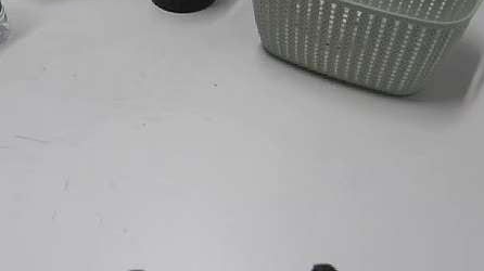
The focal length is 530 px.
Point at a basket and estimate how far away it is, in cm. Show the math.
Pixel: (370, 14)
Edges: (257, 27), (467, 27)
Span in the image = 467 - 257 = 210 px
Actual span: about 19.3 cm
Depth = focal length * actual span / span in the image = 530 * 19.3 / 210 = 48.7 cm
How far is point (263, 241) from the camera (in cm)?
40.8
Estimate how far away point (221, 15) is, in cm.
59.7
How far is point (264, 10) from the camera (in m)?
0.512
